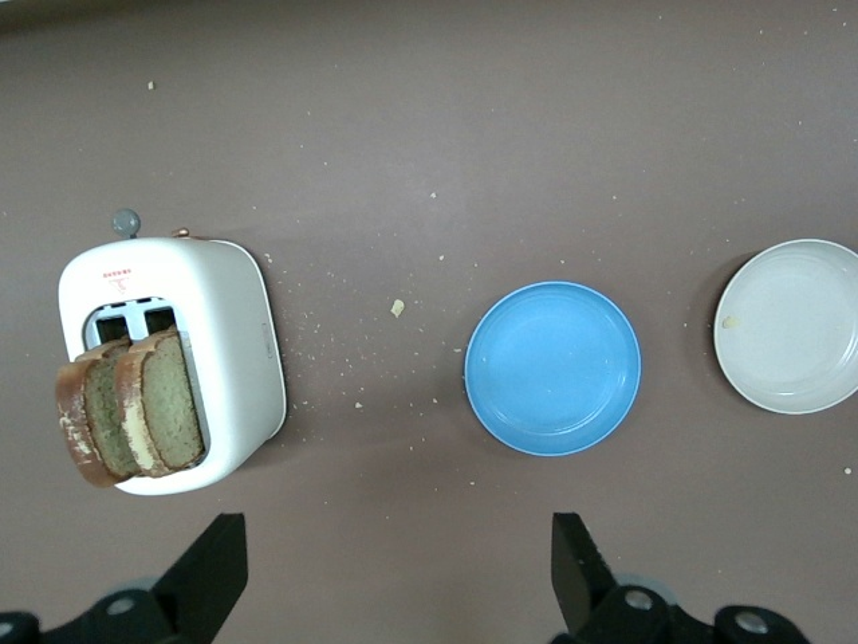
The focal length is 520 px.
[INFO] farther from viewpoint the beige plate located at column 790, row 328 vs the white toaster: the beige plate
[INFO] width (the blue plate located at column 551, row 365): 19.9 cm
